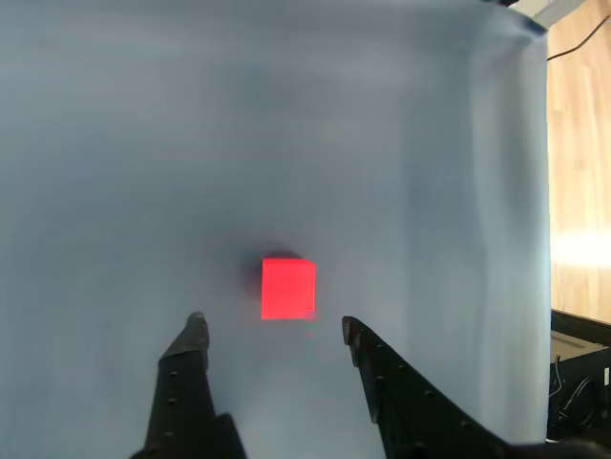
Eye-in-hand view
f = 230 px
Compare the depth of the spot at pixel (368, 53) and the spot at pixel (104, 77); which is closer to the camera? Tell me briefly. Looks like the spot at pixel (104, 77).
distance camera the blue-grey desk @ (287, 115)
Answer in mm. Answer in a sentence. I'd say 185 mm.
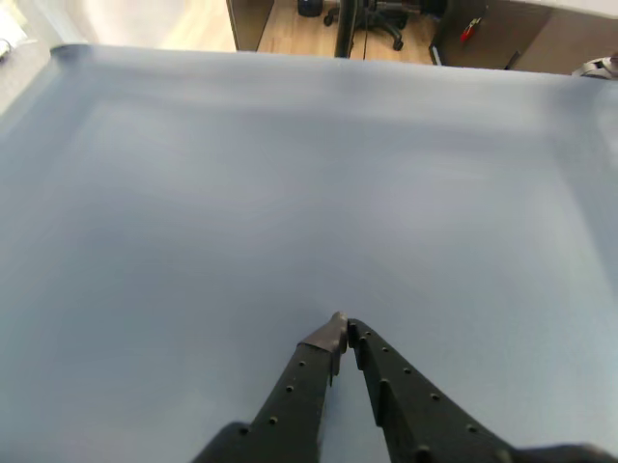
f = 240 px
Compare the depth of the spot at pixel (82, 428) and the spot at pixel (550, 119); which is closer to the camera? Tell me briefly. Looks like the spot at pixel (82, 428).
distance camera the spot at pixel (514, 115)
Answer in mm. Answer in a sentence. I'd say 261 mm.
